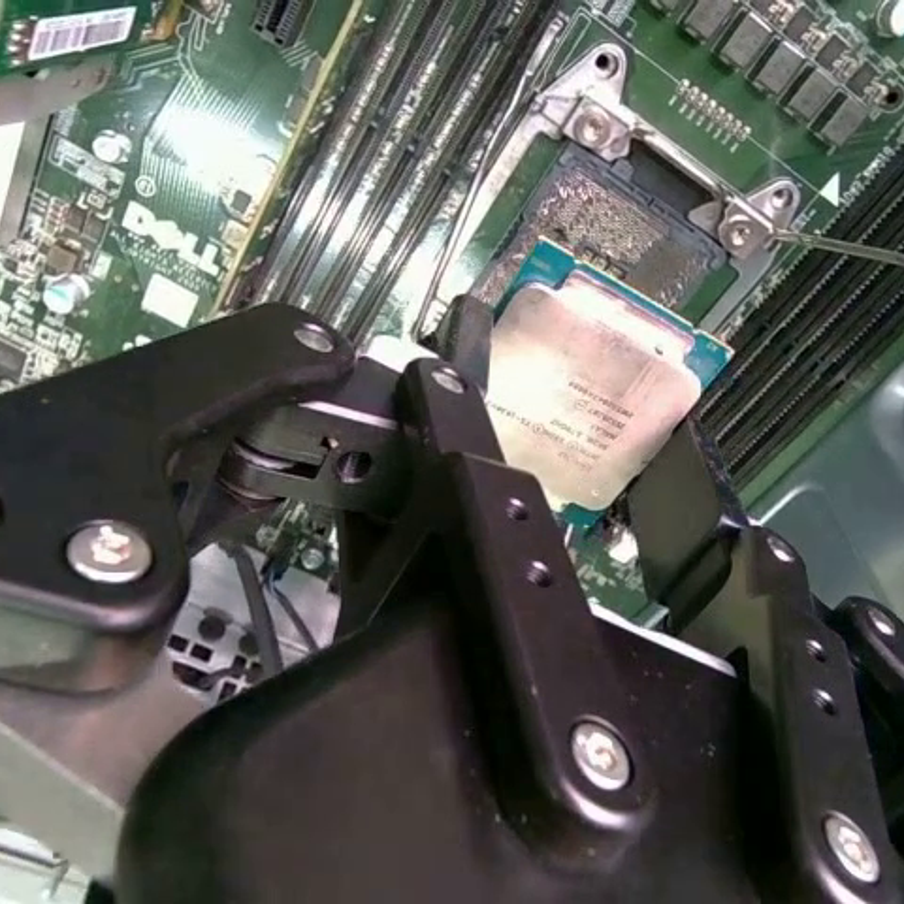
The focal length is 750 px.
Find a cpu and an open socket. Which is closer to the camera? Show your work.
Cpu: pixel (607, 403), depth ~ 15.2 cm
Open socket: pixel (622, 208), depth ~ 19.1 cm
Depths: 15.2 < 19.1
Closer to the camera: cpu
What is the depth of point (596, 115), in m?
0.175
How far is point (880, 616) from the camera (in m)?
0.121
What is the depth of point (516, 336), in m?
0.144
